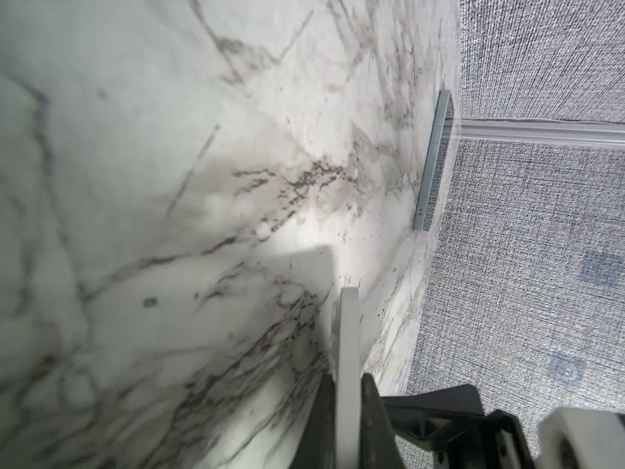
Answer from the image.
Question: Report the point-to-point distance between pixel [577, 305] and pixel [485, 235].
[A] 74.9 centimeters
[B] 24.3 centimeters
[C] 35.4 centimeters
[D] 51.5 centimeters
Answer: B

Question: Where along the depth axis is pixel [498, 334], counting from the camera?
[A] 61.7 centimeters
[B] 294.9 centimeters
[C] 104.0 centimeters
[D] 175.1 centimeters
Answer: A

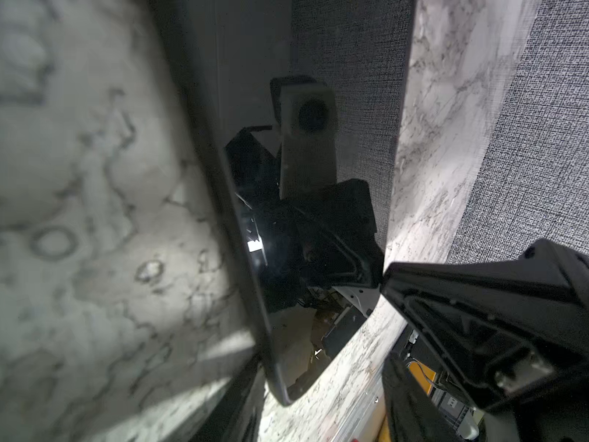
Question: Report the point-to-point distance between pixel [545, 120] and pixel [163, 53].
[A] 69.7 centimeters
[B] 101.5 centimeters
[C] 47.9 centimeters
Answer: A

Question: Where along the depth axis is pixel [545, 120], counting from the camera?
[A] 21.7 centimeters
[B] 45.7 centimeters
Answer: B

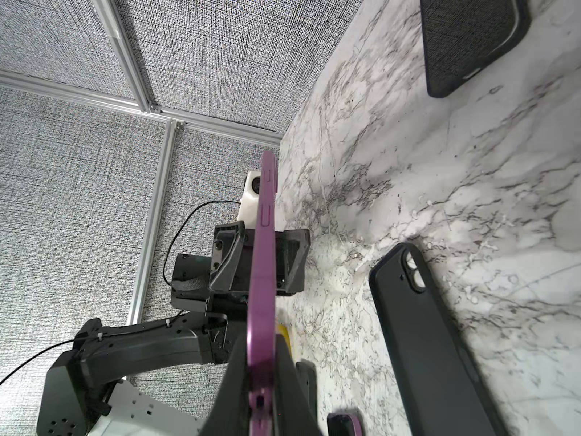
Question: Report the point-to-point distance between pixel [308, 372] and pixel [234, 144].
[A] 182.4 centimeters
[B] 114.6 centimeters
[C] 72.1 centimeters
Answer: C

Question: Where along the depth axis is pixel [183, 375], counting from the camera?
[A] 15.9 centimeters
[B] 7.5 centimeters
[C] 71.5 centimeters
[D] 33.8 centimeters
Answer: C

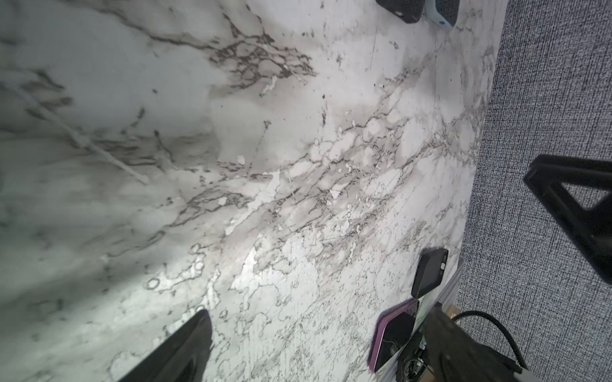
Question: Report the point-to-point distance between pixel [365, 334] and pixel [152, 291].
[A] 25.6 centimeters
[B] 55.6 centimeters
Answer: A

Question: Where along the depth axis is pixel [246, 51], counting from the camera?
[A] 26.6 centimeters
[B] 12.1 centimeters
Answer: B

